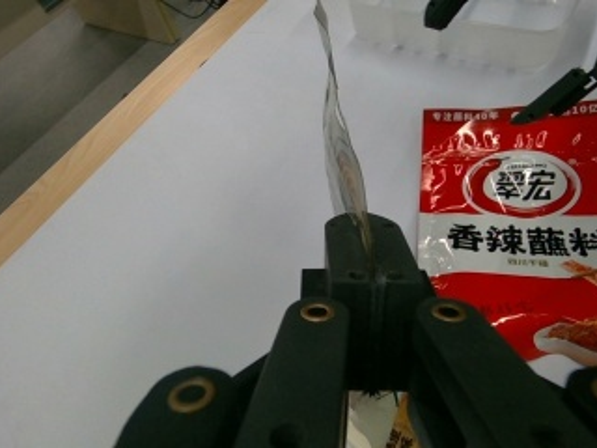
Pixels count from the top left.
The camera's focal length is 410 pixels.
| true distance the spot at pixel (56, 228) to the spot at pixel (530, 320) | 16.3 in |
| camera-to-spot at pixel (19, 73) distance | 68.9 in |
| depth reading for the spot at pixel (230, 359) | 11.7 in |
